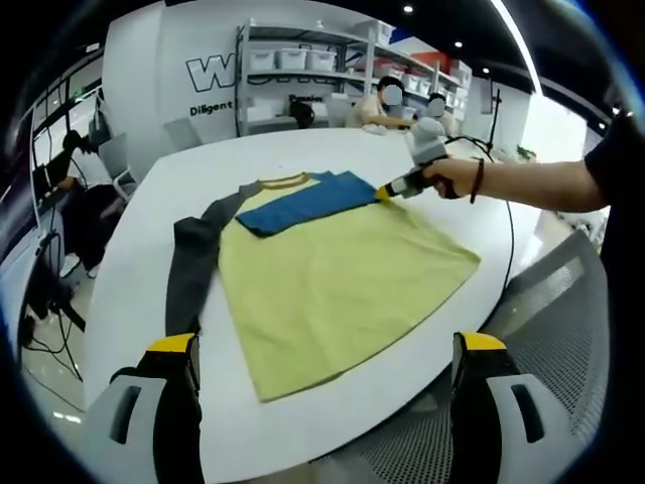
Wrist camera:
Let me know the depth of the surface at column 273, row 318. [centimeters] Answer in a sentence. The camera sees the surface at column 273, row 318 at a depth of 21.4 cm.
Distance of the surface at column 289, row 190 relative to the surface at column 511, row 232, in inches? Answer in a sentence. Taking depth into account, the surface at column 511, row 232 and the surface at column 289, row 190 are 21.8 in apart.
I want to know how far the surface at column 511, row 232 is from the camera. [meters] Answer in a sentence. The range from the camera to the surface at column 511, row 232 is 0.391 m.
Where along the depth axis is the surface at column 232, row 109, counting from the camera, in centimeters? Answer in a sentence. The camera is separated from the surface at column 232, row 109 by 200.4 cm.
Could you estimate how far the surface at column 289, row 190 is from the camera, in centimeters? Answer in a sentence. The depth of the surface at column 289, row 190 is 44.5 cm.
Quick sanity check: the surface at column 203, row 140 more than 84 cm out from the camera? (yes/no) yes
